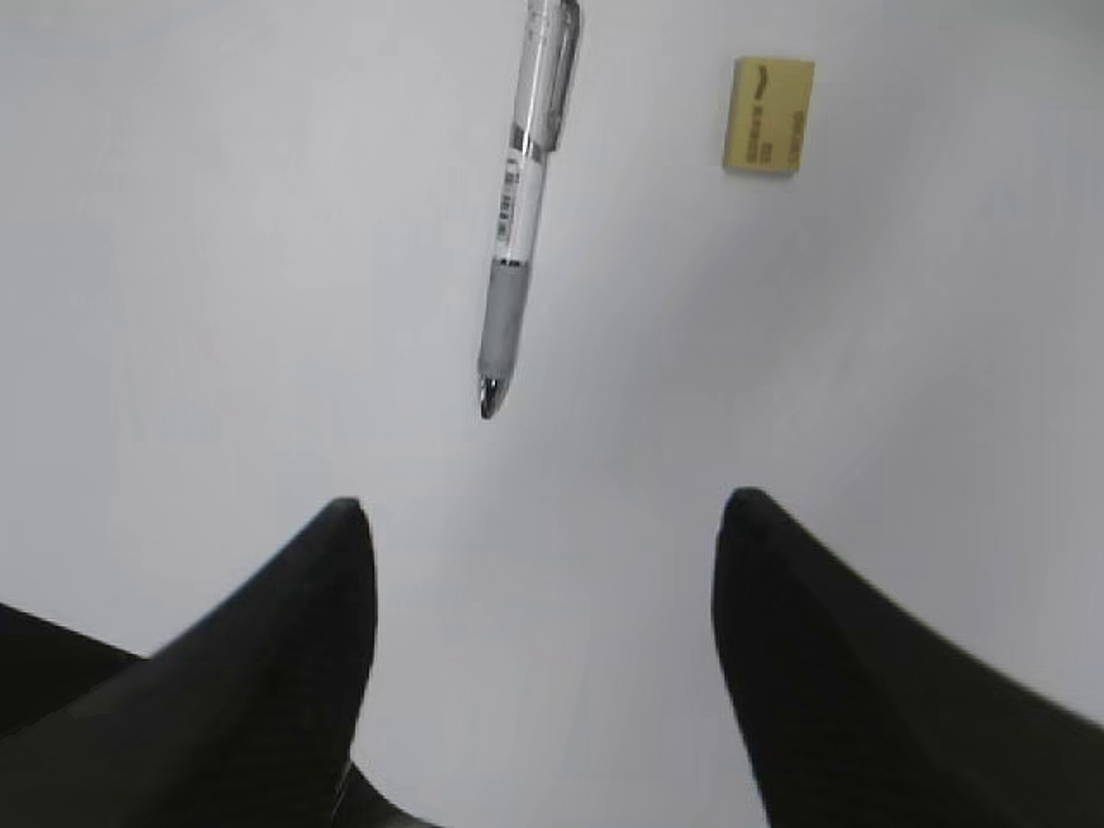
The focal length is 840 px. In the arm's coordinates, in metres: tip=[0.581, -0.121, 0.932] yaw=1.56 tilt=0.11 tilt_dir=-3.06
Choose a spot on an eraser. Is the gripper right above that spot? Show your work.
Eraser: at (771, 90)
Going straight down, the gripper lands at: (543, 310)
Error right in the picture ≈ 0.064 m
Error up in the picture ≈ 0.066 m
Picture right, in the arm's axes = (cos(yaw), sin(yaw)) = (cos(1.56), sin(1.56)) = (0.011, 1.000)
Picture up, in the arm's axes = (-sin(yaw), cos(yaw)) = (-1.000, 0.011)
Move = error right × picture right + error up × picture up = 0.064 × (0.011, 1.000) + 0.066 × (-1.000, 0.011) = (-0.065, 0.065) m
Target = tip + move = (0.581, -0.121) + (-0.065, 0.065) = (0.516, -0.056) m
Distance to move = √((-0.065)² + 0.065²) = 0.092 m
Lined up (within 0.02 m)? 0.092 ≥ 0.02, so no
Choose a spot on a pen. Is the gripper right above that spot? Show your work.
Pen: at (542, 35)
Going straight down, the gripper lands at: (543, 310)
Error right in the picture ≈ 0.000 m
Error up in the picture ≈ 0.081 m
Picture right, in the arm's axes = (cos(yaw), sin(yaw)) = (cos(1.56), sin(1.56)) = (0.011, 1.000)
Picture up, in the arm's axes = (-sin(yaw), cos(yaw)) = (-1.000, 0.011)
Move = error right × picture right + error up × picture up = 0.000 × (0.011, 1.000) + 0.081 × (-1.000, 0.011) = (-0.081, 0.001) m
Target = tip + move = (0.581, -0.121) + (-0.081, 0.001) = (0.500, -0.120) m
Distance to move = √((-0.081)² + 0.001²) = 0.081 m
Lined up (within 0.02 m)? 0.081 ≥ 0.02, so no
